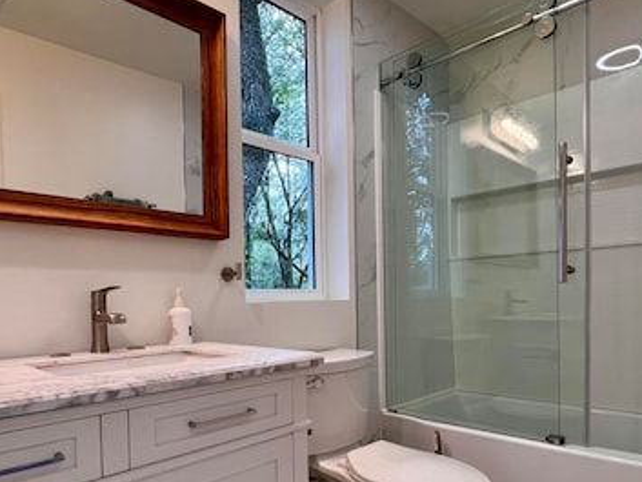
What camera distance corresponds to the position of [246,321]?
1642mm

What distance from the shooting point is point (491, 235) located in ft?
8.03

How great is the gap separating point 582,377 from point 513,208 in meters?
0.85

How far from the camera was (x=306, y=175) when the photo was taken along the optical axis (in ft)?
7.17

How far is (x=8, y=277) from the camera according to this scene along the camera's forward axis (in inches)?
43.4

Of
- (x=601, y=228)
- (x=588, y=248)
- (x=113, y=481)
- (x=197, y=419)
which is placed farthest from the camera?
(x=601, y=228)

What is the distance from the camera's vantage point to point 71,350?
1185 mm

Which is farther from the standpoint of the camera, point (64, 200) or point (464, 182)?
point (464, 182)

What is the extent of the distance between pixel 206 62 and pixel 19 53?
562mm

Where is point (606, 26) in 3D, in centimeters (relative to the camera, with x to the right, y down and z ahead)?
(135, -99, 255)

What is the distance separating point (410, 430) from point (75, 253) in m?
1.56

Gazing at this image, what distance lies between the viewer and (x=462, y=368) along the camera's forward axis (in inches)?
93.8

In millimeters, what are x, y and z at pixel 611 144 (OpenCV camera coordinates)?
(1327, -414, 2382)

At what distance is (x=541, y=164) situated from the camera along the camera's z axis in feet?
7.32

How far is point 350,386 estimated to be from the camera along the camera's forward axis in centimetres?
169

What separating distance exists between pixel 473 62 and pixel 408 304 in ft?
3.80

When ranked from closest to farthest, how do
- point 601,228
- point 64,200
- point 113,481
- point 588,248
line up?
point 113,481 → point 64,200 → point 588,248 → point 601,228

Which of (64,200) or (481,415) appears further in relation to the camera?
(481,415)

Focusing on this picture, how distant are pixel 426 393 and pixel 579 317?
0.74m

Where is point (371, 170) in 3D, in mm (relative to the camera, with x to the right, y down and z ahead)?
(226, -308, 2315)

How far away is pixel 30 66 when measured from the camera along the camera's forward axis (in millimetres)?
1231

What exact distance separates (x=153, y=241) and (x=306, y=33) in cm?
136

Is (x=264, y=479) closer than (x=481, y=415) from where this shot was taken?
Yes
